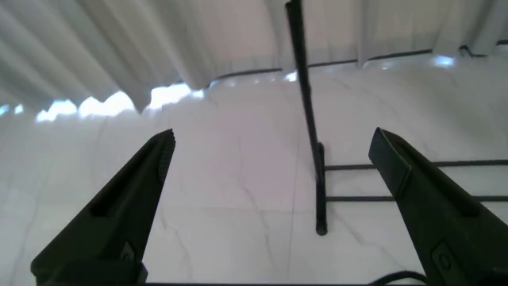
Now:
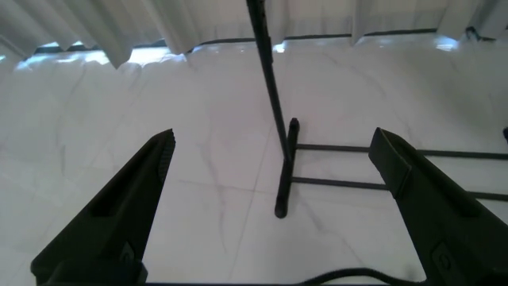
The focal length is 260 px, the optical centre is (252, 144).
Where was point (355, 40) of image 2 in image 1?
[362, 65]
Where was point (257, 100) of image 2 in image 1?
[280, 127]
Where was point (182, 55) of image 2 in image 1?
[201, 90]
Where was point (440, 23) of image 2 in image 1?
[434, 44]
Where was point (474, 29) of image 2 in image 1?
[467, 47]
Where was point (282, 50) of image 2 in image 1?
[294, 78]
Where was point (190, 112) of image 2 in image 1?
[218, 144]
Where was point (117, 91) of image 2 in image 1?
[145, 129]
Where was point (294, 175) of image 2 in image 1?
[327, 194]
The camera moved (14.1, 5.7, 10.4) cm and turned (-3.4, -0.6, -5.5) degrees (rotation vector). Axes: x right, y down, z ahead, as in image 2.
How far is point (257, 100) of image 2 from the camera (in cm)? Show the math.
Same point in image 1: (280, 127)
Lens distortion: small
With the camera's turn undone = (280, 127) rotated by (3.4, 0.6, 5.5) degrees = (285, 114)
Disparity in x = 285 - 257 = 28 px
Pixels from centre = 285 - 252 = 33 px
Depth = (focal length · move right - pixels from centre · move ahead) / disparity = (260 · 14.1 - 33 · 10.4) / 28 = (3666 - 343.2) / 28 = 3322.8 / 28 = 118.7 cm
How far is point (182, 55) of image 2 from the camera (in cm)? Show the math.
Same point in image 1: (201, 90)
Lens distortion: small
With the camera's turn undone = (201, 90) rotated by (3.4, 0.6, 5.5) degrees = (209, 69)
Disparity in x = 209 - 182 = 27 px
Pixels from centre = 209 - 252 = -43 px
Depth = (focal length · move right - pixels from centre · move ahead) / disparity = (260 · 14.1 - (-43) · 10.4) / 27 = (3666 - (-447.2)) / 27 = 4113.2 / 27 = 152.3 cm
